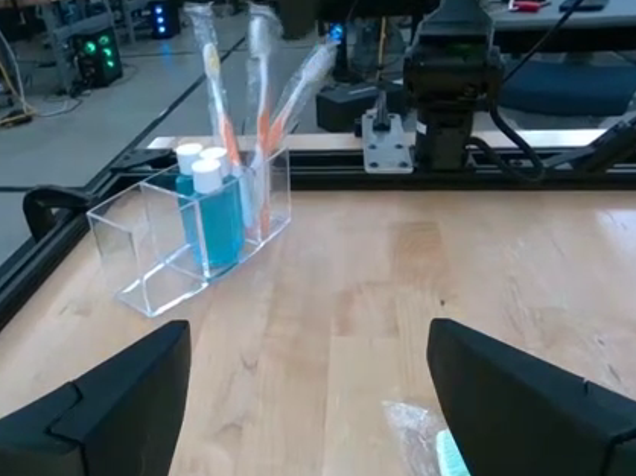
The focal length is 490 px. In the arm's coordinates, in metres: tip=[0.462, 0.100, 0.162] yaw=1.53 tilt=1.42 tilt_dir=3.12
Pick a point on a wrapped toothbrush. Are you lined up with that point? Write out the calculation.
Wrapped toothbrush: at (440, 466)
Spot straight below the gripper: below the picture
Gap right in the picture ≈ 0.068 m
Gap up in the picture ≈ 0.083 m
Picture right, in the arm's axes = (cos(yaw), sin(yaw)) = (cos(1.53), sin(1.53)) = (0.041, 0.999)
Picture up, in the arm's axes = (-sin(yaw), cos(yaw)) = (-0.999, 0.041)
Move = gap right · picture right + gap up · picture up = 0.068 · (0.041, 0.999) + 0.083 · (-0.999, 0.041) = (-0.080, 0.071) m
New position = tip + move = (0.462, 0.100) + (-0.080, 0.071) = (0.382, 0.171) m
Length of the move = √((-0.080)² + 0.071²) = 0.107 m
Lined up (within 0.02 m)? 0.107 ≥ 0.02, so no
